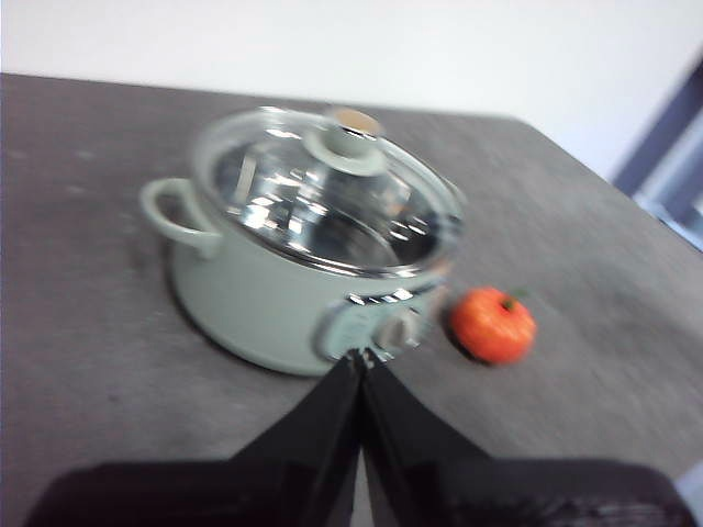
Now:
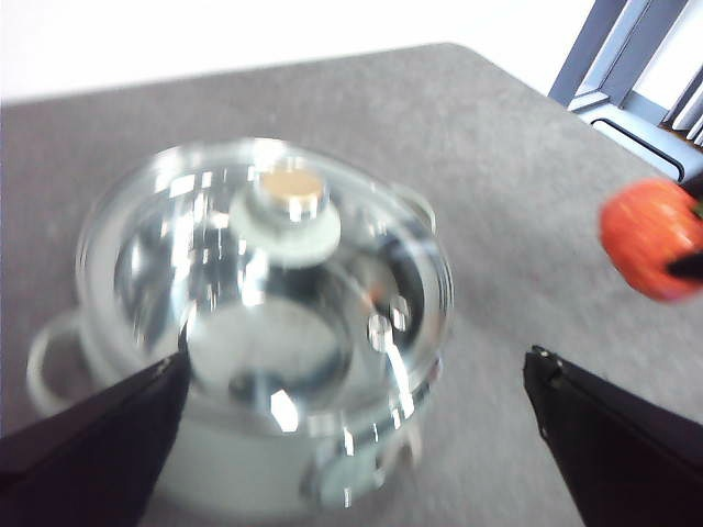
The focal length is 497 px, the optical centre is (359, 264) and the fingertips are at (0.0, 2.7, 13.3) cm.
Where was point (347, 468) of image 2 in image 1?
[353, 323]
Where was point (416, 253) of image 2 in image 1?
[439, 212]
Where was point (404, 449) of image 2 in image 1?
[400, 326]
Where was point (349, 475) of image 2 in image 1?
[352, 333]
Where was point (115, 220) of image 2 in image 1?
[224, 132]
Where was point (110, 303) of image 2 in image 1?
[209, 173]
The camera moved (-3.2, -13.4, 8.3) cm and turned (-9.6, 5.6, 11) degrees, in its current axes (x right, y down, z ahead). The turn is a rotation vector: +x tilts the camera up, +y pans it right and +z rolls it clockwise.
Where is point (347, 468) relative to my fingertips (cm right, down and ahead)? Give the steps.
In image 1: (353, 323)
Lens distortion: small
With the camera's turn undone = (353, 323) rotated by (9.6, -5.6, -11) degrees = (308, 245)
Disparity in y = 245 - 468 = -223 px
Pixels from centre = 245 - 264 = -19 px
Depth = (focal length × move down - pixels from centre × move ahead) / disparity = (497 × (-13.4) - (-19) × 8.3) / (-223) = (-6659.8 - (-157.7)) / (-223) = -6502.1 / (-223) = 29.2 cm
Right of the camera = (x - centre x) × depth / focal length = (347 - 359) × 29.2 / 497 = -0.7 cm
Down from the camera = (y - centre y) × depth / focal length = (468 - 264) × 29.2 / 497 = 12.0 cm
From the fingertips = (right, down, depth) - fingertips = (-0.7, 12.0, 29.2) - (0.0, 2.7, 13.3) = (-0.7, 9.3, 15.9) cm
If I closed now, would that point be between the fingertips? no
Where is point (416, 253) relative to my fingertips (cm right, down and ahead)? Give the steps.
In image 1: (439, 212)
Lens distortion: small
With the camera's turn undone = (439, 212) rotated by (9.6, -5.6, -11) degrees = (372, 117)
Disparity in y = 117 - 253 = -136 px
Pixels from centre = 117 - 264 = -147 px
Depth = (focal length × move down - pixels from centre × move ahead) / disparity = (497 × (-13.4) - (-147) × 8.3) / (-136) = (-6659.8 - (-1220.1)) / (-136) = -5439.7 / (-136) = 40.0 cm
Right of the camera = (x - centre x) × depth / focal length = (416 - 359) × 40.0 / 497 = 4.6 cm
Down from the camera = (y - centre y) × depth / focal length = (253 - 264) × 40.0 / 497 = -0.9 cm
From the fingertips = (right, down, depth) - fingertips = (4.6, -0.9, 40.0) - (0.0, 2.7, 13.3) = (4.6, -3.6, 26.7) cm
If I closed now, would that point be between the fingertips? no
